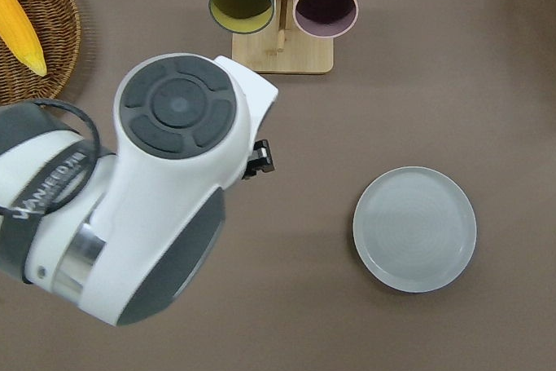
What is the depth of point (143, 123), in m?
0.32
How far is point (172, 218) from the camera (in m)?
0.34
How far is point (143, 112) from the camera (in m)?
0.32
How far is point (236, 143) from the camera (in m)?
0.35
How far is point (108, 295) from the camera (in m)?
0.34
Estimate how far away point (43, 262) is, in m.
0.34
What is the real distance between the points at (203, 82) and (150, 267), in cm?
11.5
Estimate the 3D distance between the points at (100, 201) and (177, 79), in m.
0.09
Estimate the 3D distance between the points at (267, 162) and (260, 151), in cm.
1.4
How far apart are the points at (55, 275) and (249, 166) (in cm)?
30.0
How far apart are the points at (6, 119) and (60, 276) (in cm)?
10.4
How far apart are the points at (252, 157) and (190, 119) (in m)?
0.25
